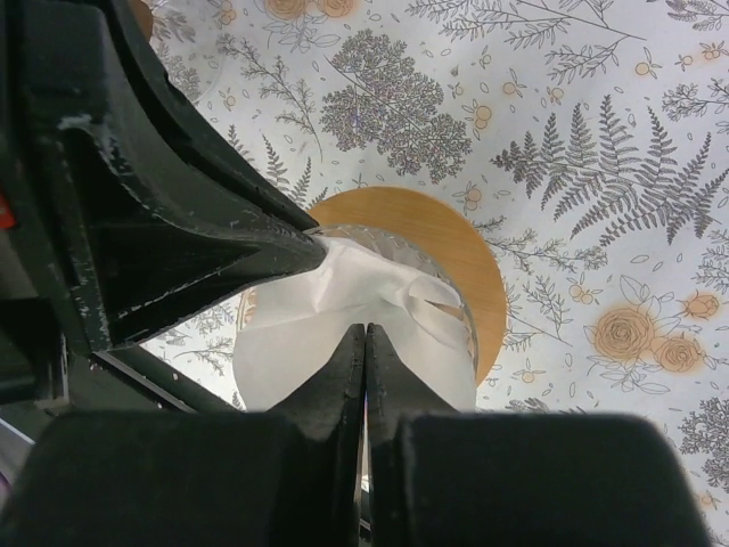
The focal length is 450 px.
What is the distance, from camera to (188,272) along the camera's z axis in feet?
0.424

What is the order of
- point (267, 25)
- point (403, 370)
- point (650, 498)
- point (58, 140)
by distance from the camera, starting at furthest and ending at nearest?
point (267, 25), point (403, 370), point (58, 140), point (650, 498)

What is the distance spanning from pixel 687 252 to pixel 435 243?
8.89 inches

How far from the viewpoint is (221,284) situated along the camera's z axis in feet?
0.483

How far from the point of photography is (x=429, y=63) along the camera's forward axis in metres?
0.330

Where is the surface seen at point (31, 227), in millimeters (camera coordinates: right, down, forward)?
(-54, -8, 71)

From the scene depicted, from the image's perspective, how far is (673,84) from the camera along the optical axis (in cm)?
30.2

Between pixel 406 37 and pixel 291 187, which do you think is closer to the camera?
pixel 406 37

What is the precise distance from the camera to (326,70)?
346 mm

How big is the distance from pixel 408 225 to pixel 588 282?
0.194 m

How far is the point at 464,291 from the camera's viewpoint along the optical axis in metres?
0.207

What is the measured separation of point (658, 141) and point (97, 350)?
1.163ft

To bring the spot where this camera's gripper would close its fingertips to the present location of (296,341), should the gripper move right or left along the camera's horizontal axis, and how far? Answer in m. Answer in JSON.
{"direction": "left", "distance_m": 0.028}

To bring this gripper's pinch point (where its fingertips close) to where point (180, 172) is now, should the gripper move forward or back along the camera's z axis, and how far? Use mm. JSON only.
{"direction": "back", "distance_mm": 52}

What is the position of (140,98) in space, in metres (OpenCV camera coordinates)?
(-0.051, -0.040, 0.100)

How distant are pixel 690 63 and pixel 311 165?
0.276m

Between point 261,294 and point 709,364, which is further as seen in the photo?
point 709,364

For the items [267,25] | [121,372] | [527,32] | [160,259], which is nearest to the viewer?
[160,259]

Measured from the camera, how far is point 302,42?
1.136ft

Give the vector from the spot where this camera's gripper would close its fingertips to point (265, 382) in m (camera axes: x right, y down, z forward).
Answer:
(-0.041, 0.024, 0.038)

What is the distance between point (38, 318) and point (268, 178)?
272 mm

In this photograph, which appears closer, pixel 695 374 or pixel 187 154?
pixel 187 154

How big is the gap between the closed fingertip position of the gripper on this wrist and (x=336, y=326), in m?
0.032

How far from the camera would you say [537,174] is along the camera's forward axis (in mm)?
329

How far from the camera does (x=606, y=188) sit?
321mm

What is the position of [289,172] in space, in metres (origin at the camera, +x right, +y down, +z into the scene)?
(-0.065, -0.087, 0.365)

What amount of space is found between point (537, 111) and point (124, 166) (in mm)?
318
